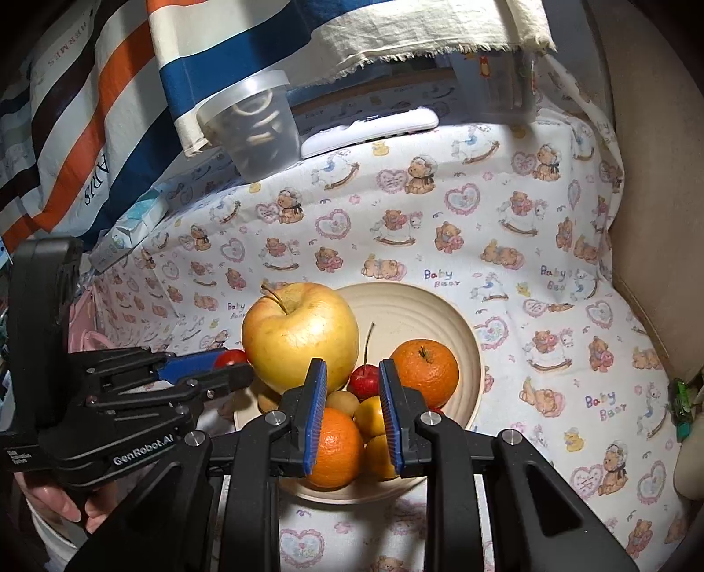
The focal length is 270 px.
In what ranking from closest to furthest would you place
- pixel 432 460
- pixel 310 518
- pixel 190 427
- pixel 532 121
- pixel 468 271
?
pixel 432 460 → pixel 190 427 → pixel 310 518 → pixel 532 121 → pixel 468 271

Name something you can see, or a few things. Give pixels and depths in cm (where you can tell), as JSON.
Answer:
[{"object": "teddy tablecloth", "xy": [440, 278], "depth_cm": 27.3}, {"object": "striped cloth", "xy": [66, 132]}]

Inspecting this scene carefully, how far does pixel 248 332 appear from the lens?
0.177 metres

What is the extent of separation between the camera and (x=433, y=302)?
0.727ft

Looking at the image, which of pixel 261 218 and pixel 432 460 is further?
pixel 261 218

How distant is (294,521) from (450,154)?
1.030 feet

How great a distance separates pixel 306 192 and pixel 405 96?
20.7 cm

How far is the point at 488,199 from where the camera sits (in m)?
0.226

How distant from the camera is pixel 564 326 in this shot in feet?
0.598

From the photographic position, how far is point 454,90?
259 millimetres

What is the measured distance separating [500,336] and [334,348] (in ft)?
0.433

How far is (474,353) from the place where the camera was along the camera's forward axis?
17.1cm

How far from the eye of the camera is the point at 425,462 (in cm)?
6.2

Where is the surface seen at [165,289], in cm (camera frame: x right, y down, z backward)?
(-30.1, -1.2, -35.9)

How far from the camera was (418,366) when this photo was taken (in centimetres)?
15.7

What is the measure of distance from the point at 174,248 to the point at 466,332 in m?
0.365

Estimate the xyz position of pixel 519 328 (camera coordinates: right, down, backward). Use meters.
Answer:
(0.150, 0.029, -0.207)

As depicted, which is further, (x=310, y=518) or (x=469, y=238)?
(x=469, y=238)
